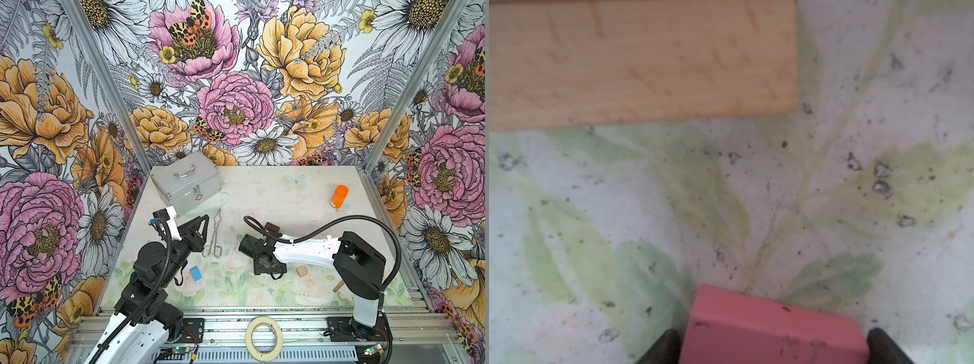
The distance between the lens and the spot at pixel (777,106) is 6.6 cm.
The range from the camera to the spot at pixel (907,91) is 7.5 cm.
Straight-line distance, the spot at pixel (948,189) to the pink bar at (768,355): 8.0 cm.
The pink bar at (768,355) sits 8.0 cm from the camera.
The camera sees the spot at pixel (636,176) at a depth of 8.7 cm.
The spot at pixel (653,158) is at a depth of 8.6 cm.
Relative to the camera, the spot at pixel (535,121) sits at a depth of 7.1 cm.
